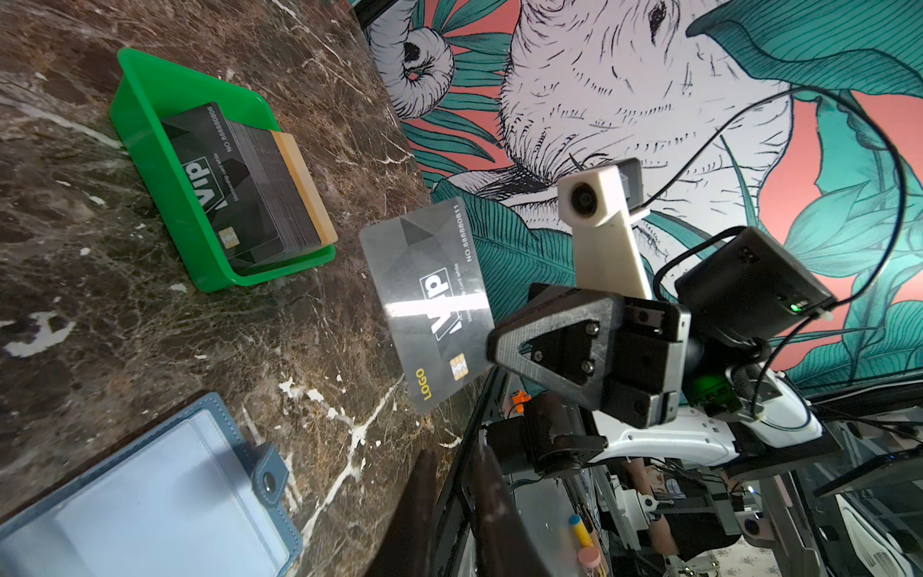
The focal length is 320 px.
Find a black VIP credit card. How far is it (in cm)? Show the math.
Location: (421, 255)
Endpoints: (409, 214), (463, 386)
Size in pixels = √((463 − 409)² + (386 − 214)²) = 180 px
Physical size ≈ 8.4 cm
Distance from the camera = focal length × physical size ÷ size in pixels = 320 × 8.4 ÷ 180 = 14.9 cm
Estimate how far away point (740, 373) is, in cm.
23.9
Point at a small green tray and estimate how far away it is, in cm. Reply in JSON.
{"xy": [161, 89], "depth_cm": 19.4}
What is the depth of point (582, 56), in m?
0.596
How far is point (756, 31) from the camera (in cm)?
51.4
